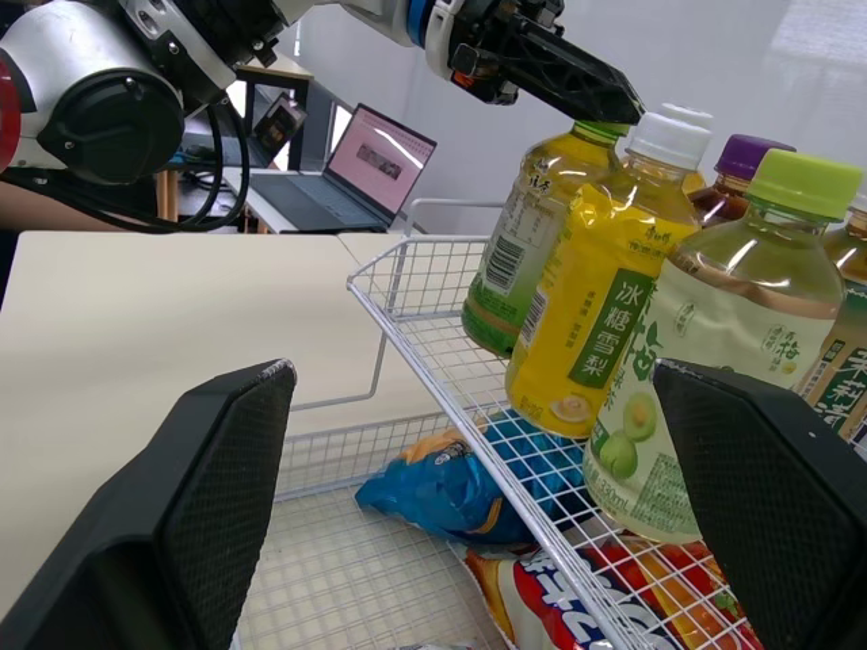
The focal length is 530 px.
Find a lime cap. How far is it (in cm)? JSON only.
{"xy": [814, 186], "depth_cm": 16.2}
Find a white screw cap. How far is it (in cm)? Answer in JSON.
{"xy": [684, 114], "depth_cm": 22.8}
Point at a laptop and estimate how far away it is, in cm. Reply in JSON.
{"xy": [381, 156], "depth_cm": 124.3}
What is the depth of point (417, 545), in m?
0.350
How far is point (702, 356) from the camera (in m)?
0.178
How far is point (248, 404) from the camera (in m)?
0.078
